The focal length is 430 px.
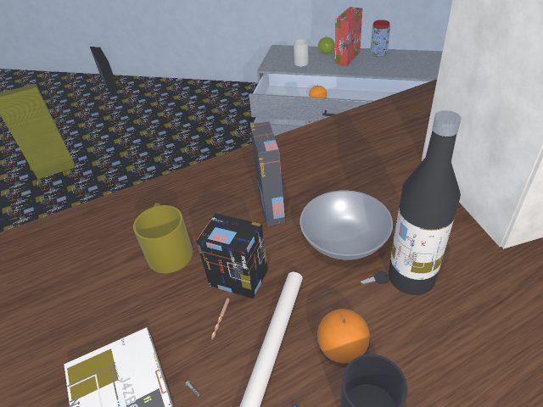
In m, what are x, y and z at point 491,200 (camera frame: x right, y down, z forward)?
(0.377, -0.005, 0.721)

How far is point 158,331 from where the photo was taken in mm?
665

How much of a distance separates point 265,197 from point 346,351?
30.7 centimetres

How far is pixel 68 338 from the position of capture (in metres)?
0.67

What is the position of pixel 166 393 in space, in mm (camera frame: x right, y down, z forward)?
(-136, 247, 571)

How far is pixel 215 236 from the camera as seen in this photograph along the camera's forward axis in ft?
2.12

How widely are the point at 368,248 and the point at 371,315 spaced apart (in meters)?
0.13

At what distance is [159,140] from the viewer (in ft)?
9.09

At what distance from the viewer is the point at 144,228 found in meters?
0.75

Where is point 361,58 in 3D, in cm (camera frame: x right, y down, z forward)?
(42.6, -68.5, 201.1)

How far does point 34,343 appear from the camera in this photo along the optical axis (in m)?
0.67

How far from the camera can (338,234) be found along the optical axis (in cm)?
77.6

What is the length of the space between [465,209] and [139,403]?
63.6 centimetres

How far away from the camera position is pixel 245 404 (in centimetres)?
54.8

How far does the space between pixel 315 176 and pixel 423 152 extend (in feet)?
0.78

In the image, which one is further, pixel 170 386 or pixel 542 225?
pixel 542 225

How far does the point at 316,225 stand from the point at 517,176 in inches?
13.18

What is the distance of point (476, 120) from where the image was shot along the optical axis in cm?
71.1

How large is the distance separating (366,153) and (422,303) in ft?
1.30
